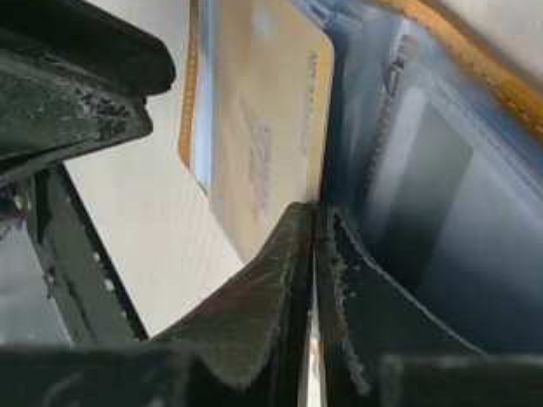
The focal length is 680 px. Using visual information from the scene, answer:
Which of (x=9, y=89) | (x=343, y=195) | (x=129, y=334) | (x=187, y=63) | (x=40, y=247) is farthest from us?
(x=40, y=247)

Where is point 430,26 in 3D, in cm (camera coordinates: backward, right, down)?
(-11.0, 2.7, -2.9)

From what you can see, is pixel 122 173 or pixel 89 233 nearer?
pixel 122 173

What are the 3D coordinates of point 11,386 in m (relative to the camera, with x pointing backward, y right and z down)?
(-0.035, -0.012, 0.009)

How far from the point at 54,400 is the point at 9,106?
14.2 cm

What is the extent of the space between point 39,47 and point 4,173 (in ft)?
0.109

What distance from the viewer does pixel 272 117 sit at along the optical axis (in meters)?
0.147

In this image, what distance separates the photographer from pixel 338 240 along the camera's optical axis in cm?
11.8

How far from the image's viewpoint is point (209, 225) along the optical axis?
23.1cm

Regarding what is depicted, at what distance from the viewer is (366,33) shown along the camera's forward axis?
0.382 feet

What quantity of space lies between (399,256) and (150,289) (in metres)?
0.204

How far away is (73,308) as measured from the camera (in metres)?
0.436

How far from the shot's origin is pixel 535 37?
0.319ft

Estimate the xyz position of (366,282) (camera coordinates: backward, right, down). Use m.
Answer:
(-0.099, 0.014, 0.011)

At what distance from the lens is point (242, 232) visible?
18.1 centimetres

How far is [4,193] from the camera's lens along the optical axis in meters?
0.504

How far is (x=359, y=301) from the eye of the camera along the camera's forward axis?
9.2 centimetres

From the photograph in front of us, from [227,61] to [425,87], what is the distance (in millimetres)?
69

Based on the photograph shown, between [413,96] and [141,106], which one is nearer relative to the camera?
[413,96]

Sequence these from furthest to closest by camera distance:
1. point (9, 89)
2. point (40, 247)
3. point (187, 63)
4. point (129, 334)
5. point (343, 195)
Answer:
point (40, 247) → point (129, 334) → point (187, 63) → point (9, 89) → point (343, 195)

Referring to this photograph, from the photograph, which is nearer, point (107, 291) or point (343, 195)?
point (343, 195)

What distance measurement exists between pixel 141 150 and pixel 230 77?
116mm
